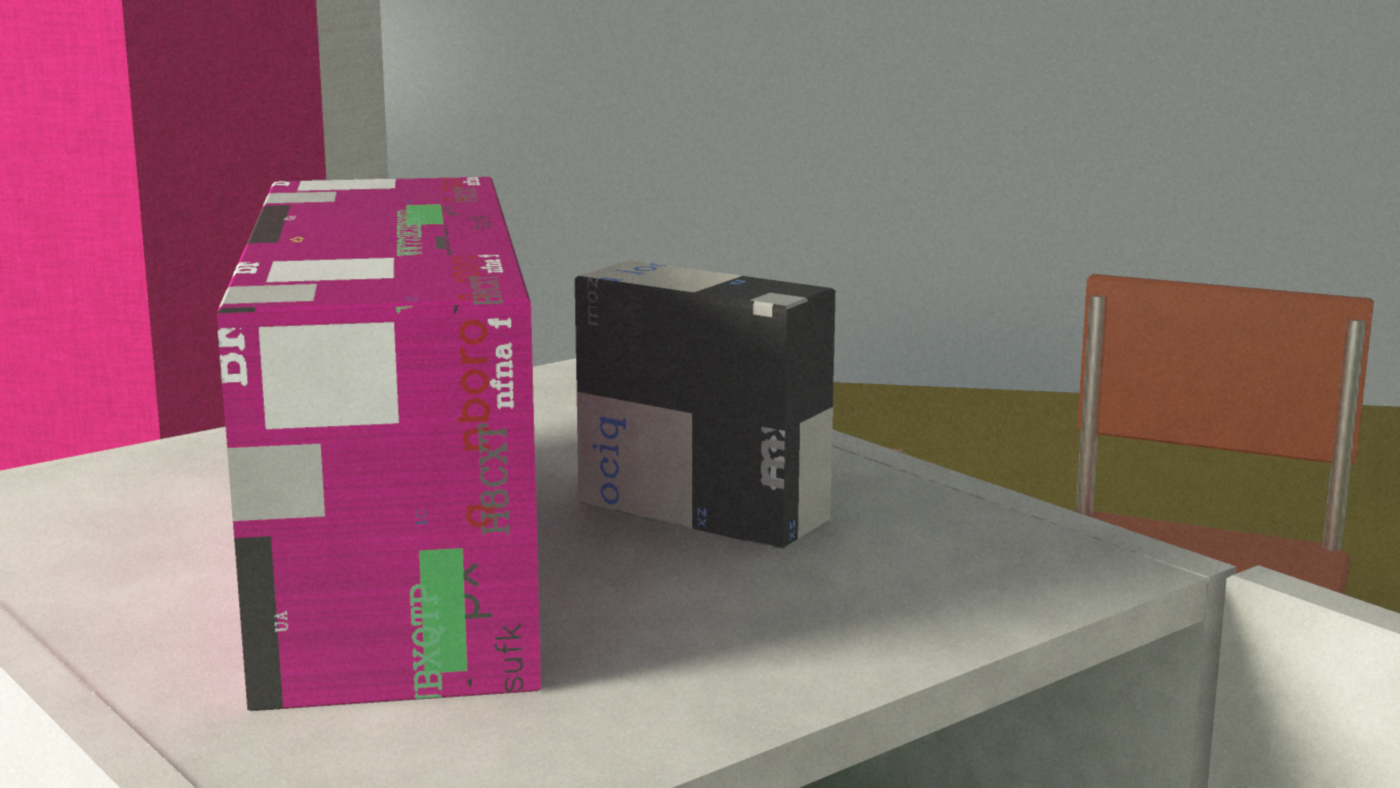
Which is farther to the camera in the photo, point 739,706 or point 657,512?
point 657,512

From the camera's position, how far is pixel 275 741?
38.5 centimetres

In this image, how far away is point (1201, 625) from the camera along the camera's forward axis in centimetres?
48.2

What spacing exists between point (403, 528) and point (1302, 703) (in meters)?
0.245

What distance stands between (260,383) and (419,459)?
3.8 cm

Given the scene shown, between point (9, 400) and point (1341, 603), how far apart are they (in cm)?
159.6

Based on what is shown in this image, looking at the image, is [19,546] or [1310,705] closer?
[1310,705]

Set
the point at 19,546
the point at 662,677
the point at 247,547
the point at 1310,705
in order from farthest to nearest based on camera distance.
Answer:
the point at 19,546 → the point at 1310,705 → the point at 662,677 → the point at 247,547

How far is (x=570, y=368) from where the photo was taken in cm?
68.4

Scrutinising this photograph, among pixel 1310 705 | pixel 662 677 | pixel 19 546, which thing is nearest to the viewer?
pixel 662 677

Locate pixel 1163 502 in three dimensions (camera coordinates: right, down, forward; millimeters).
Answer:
(1124, 263, 4245)

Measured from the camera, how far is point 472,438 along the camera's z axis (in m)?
0.389

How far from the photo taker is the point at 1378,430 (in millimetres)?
4813

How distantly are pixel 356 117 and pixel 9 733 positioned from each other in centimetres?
553.5

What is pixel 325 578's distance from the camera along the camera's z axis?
1.287 feet

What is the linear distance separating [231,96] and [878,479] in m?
1.512

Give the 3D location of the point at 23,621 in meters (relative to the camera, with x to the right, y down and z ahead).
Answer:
(-0.173, 0.058, 0.448)

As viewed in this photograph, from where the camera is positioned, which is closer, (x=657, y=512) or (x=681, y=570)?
(x=681, y=570)

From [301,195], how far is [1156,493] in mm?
4007

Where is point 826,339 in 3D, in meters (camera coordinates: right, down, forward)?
(0.036, -0.016, 0.499)

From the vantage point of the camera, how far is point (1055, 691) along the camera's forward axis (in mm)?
529

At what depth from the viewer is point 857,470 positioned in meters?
0.565

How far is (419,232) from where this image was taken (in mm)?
456
